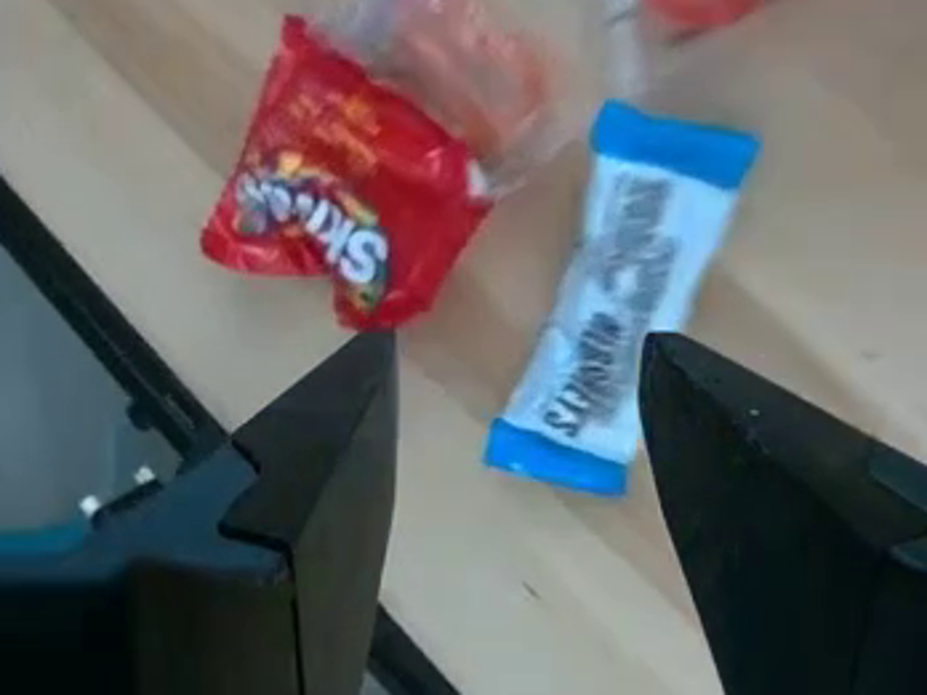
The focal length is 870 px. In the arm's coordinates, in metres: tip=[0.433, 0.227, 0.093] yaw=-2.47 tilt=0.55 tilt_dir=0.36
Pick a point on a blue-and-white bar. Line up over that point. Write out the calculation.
Blue-and-white bar: at (619, 291)
Going straight down, the gripper lands at: (710, 255)
Error right in the image ≈ -0.018 m
Error up in the image ≈ -0.008 m
Image right, in the arm's axes = (cos(yaw), sin(yaw)) = (cos(-2.47), sin(-2.47)) = (-0.783, -0.622)
Image up, in the arm's axes = (-sin(yaw), cos(yaw)) = (0.622, -0.783)
Move = error right × image right + error up × image up = -0.018 × (-0.783, -0.622) + (-0.008) × (0.622, -0.783) = (0.009, 0.017) m
Goal = tip + move = (0.433, 0.227) + (0.009, 0.017) = (0.442, 0.244) m
Length of the move = √(0.009² + 0.017²) = 0.019 m
Lined up to begin with (within 0.02 m)? 0.019 < 0.02, so yes
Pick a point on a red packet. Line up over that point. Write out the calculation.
Red packet: at (344, 203)
Going straight down, the gripper lands at: (710, 255)
Error right in the image ≈ -0.087 m
Error up in the image ≈ 0.005 m
Image right, in the arm's axes = (cos(yaw), sin(yaw)) = (cos(-2.47), sin(-2.47)) = (-0.783, -0.622)
Image up, in the arm's axes = (-sin(yaw), cos(yaw)) = (0.622, -0.783)
Move = error right × image right + error up × image up = -0.087 × (-0.783, -0.622) + 0.005 × (0.622, -0.783) = (0.071, 0.050) m
Goal = tip + move = (0.433, 0.227) + (0.071, 0.050) = (0.504, 0.277) m
Length of the move = √(0.071² + 0.050²) = 0.087 m
Lined up to begin with (within 0.02 m)? 0.087 ≥ 0.02, so no
